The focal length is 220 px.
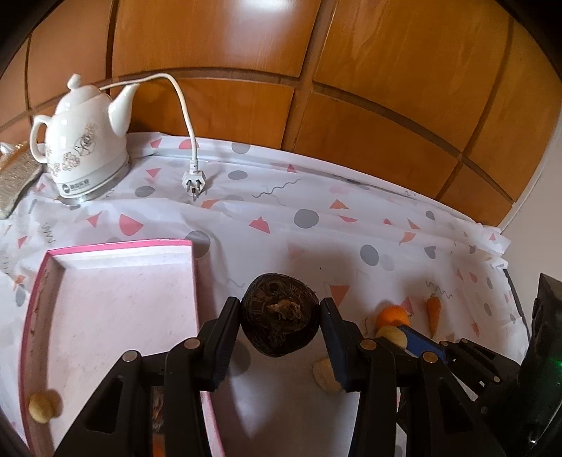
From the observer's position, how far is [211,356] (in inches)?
2.78

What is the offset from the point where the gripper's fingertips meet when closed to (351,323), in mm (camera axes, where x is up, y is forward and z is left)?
(-2, -38, -34)

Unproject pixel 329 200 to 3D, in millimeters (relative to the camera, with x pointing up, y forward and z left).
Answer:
(69, 323, -79)

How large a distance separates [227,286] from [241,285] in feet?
0.046

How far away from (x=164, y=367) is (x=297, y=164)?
34.7cm

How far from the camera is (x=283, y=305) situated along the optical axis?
10.6cm

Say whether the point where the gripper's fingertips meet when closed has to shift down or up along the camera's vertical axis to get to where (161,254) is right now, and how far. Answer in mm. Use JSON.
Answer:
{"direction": "up", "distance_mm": 26}

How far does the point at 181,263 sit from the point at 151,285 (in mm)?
37

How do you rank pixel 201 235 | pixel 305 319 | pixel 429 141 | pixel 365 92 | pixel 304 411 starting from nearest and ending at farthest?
pixel 305 319, pixel 304 411, pixel 201 235, pixel 365 92, pixel 429 141

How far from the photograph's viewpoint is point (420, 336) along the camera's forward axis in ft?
0.447

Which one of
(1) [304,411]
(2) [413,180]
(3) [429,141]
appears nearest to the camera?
(1) [304,411]

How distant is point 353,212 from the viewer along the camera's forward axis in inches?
12.62

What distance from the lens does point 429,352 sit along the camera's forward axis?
0.063m

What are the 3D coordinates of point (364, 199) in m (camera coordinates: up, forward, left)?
(0.078, 0.345, -0.147)

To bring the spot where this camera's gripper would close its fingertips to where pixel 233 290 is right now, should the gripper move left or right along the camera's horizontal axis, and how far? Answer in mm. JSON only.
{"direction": "left", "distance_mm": 42}

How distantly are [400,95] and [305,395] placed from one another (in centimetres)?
43.7

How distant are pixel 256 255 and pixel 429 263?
27.5 centimetres

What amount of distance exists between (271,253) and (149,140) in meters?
0.302

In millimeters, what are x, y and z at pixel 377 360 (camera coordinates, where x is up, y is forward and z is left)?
(-42, 65, -36)

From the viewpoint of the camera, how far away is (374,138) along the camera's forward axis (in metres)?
0.332

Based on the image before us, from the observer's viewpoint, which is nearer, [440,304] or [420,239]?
[440,304]

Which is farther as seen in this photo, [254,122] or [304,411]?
[254,122]

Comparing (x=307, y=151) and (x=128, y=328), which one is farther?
(x=307, y=151)

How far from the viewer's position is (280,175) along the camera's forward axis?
1.080 feet

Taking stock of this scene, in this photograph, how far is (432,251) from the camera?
0.298 meters

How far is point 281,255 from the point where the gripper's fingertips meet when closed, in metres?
0.107

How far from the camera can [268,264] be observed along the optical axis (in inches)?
8.82
